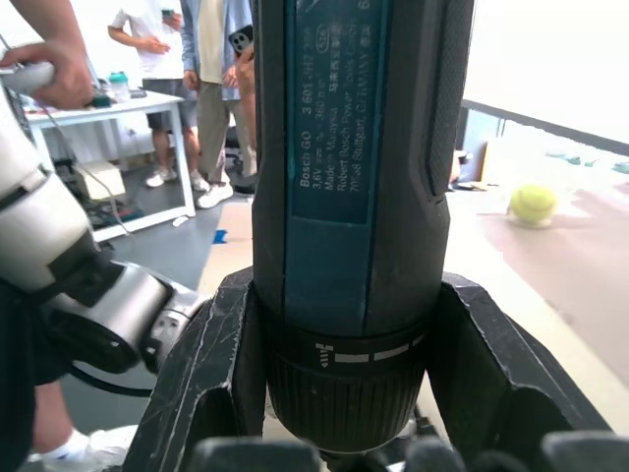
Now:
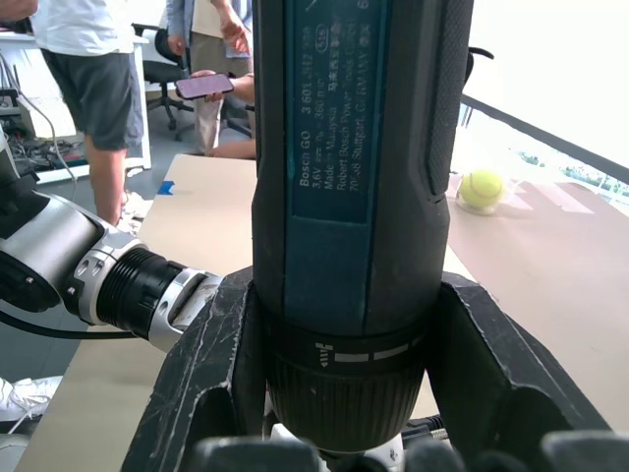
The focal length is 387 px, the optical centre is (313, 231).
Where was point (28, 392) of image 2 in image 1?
[103, 444]
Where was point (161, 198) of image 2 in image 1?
[216, 248]
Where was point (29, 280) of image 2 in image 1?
[115, 344]
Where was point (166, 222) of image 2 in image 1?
[225, 271]
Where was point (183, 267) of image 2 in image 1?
hidden
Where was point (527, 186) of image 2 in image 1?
[583, 193]
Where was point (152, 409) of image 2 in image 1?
on the gripper
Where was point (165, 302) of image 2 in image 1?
hidden
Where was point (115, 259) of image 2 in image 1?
[192, 315]
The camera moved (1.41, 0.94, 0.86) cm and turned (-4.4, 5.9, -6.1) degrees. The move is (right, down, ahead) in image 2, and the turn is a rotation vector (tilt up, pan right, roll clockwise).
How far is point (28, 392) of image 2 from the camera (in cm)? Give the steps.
Same point in image 1: (103, 444)
Lens distortion: small
Without the rotation = (103, 444) rotated by (4.4, -5.9, 6.1) degrees = (36, 393)
Parallax in x = 36 − 28 = 8 px, too small to triangulate
Estimated depth ≈ 96.9 cm
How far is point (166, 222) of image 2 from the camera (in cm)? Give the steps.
Same point in image 1: (225, 271)
Lens distortion: small
Without the rotation = (225, 271) rotated by (4.4, -5.9, 6.1) degrees = (180, 230)
Parallax in x = 180 − 166 = 14 px
Pixels from centre = 180 − 313 = -133 px
Depth = (focal length × move right − pixels from centre × move ahead) / parallax = (387 × 1.41 − (-133) × 0.86) / 14 = (545.67 − (-114.38)) / 14 = 660.05 / 14 = 47.1 cm
